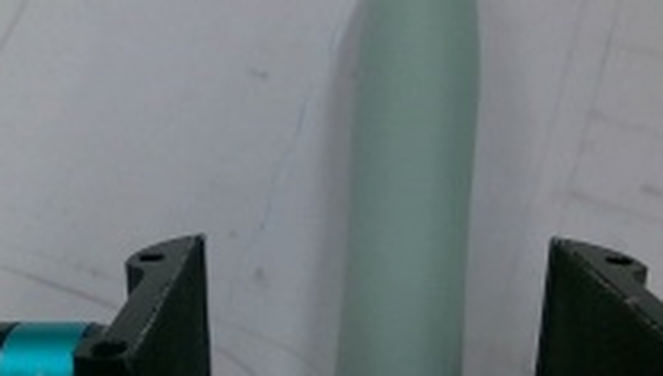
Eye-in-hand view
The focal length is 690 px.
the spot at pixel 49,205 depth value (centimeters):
14.8
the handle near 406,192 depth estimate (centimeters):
12.3
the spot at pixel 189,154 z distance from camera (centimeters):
15.2
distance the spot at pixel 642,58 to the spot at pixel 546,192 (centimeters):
4.1
